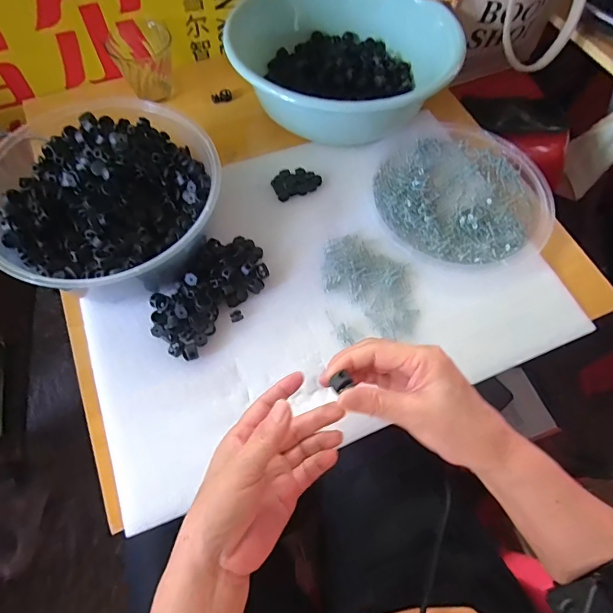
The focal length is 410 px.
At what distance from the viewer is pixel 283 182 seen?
548 mm

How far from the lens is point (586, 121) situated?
1081mm

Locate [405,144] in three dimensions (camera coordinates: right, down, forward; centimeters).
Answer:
(13.9, -22.9, 58.1)

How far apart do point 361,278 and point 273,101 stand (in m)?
0.257

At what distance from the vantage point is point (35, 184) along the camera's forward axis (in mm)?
461

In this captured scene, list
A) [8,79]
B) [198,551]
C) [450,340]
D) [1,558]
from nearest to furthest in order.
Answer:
[198,551]
[450,340]
[8,79]
[1,558]

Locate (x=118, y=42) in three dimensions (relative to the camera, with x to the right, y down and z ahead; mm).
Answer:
(-274, -385, 603)

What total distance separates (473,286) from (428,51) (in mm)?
369

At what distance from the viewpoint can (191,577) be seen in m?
0.272

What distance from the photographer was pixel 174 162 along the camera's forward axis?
1.588 feet

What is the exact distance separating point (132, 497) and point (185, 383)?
0.115 m

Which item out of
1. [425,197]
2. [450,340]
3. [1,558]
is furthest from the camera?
[1,558]

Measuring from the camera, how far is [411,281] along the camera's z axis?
19.43 inches

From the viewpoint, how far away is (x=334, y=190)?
55.1cm

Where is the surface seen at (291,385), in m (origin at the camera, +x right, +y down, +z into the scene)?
(-0.013, 0.071, 0.370)

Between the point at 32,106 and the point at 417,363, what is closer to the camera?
the point at 417,363

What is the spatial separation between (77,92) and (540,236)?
0.709m

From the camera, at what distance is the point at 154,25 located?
23.24 inches

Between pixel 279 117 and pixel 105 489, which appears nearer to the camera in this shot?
pixel 105 489

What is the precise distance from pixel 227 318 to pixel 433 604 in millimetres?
338

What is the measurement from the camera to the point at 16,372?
25.58 inches

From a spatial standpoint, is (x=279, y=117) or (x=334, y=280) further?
(x=279, y=117)

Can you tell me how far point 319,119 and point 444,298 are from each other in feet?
0.937
